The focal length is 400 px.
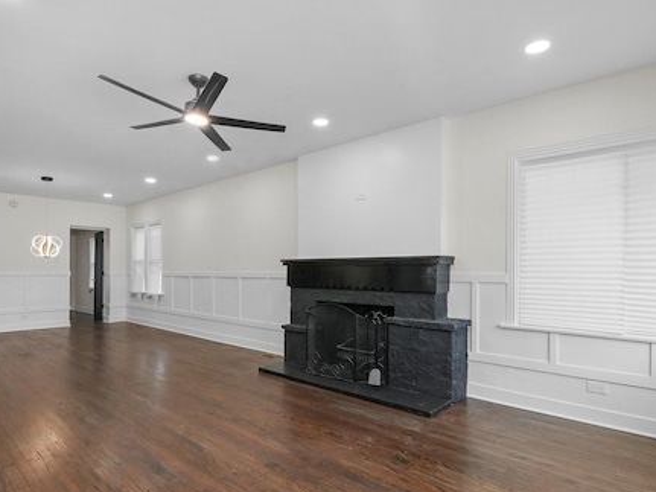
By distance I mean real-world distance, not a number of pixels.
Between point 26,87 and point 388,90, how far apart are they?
306 centimetres

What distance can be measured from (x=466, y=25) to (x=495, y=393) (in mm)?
3115

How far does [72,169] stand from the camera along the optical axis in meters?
6.17

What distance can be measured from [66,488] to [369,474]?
177cm

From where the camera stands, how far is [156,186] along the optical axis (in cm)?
748

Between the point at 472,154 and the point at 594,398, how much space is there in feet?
7.87

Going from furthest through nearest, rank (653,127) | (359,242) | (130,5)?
(359,242)
(653,127)
(130,5)

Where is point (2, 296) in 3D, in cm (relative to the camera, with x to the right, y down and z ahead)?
(-650, 102, 795)

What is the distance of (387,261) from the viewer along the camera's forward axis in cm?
426

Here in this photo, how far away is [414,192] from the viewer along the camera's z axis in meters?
4.33

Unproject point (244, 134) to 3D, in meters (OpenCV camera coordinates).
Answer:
(-0.97, -1.27, 4.71)

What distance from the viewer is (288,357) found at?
5.07 m

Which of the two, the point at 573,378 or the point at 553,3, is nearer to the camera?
the point at 553,3

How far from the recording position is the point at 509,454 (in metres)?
2.74

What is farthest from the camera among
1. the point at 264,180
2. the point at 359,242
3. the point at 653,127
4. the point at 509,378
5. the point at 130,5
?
the point at 264,180

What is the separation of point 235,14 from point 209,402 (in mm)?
3193

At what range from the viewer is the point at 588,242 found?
3464 mm

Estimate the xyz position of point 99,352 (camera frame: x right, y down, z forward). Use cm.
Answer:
(-342, 161, 594)

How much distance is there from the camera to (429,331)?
3.92m

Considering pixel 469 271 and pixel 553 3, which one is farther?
pixel 469 271

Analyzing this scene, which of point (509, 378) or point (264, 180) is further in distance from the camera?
point (264, 180)

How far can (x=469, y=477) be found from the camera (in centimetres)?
243

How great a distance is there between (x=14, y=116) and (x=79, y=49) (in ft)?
6.11
